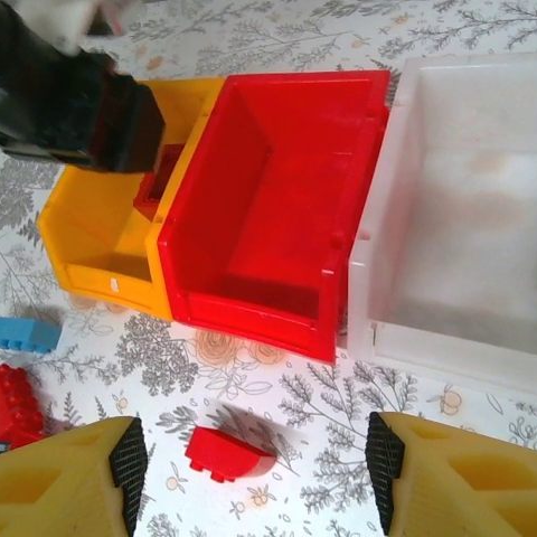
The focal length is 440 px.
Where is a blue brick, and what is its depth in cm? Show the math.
Location: (7, 332)
Endpoints: (18, 349), (21, 319)
Size in the image = √((21 - 18)² + (349 - 319)²) = 30 px
True size ≈ 2.7 cm
Distance from the camera = focal length × true size / size in the image = 440 × 2.7 / 30 = 39.6 cm
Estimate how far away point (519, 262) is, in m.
0.27
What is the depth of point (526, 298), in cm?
26.0
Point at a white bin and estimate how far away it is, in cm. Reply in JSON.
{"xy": [477, 263], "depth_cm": 27.9}
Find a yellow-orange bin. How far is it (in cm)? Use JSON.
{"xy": [102, 243], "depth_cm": 38.7}
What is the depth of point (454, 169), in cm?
31.0
